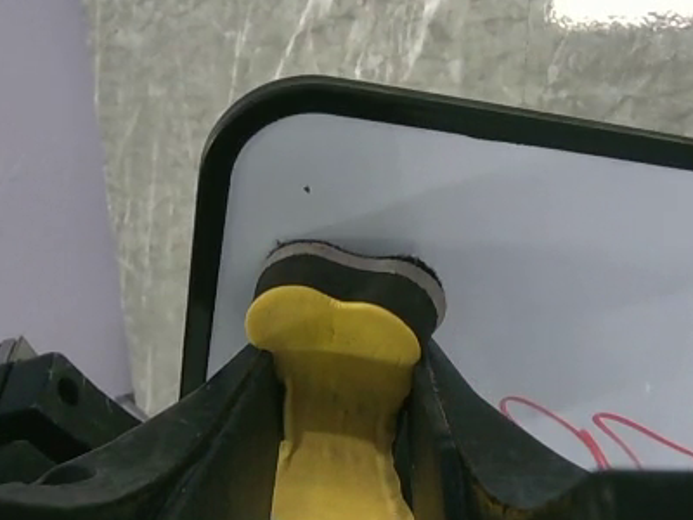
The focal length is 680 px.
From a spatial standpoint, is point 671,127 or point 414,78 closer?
point 671,127

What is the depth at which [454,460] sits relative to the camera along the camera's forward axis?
0.080 metres

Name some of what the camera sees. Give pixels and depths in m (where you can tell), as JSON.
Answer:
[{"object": "red scribbles", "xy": [589, 439]}, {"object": "board", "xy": [615, 269]}, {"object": "yellow bone-shaped eraser", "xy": [340, 406], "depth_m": 0.130}]

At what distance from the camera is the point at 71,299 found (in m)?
0.738

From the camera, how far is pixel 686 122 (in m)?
0.243

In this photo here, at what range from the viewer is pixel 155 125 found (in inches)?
22.91

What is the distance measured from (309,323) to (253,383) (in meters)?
0.016

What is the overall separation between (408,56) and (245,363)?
0.257 m

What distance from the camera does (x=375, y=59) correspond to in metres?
0.361

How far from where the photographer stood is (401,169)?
13.4 centimetres

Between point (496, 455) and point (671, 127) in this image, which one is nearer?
point (496, 455)

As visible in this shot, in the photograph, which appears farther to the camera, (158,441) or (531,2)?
(531,2)

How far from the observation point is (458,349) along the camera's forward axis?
0.148 metres

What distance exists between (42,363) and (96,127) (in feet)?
1.900

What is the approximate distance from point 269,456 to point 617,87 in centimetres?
21.2

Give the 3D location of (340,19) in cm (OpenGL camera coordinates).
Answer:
(-0.3, 13.2, -37.5)

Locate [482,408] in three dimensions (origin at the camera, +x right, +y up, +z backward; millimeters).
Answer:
(20, -22, -99)

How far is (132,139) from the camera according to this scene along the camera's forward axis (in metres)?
0.625
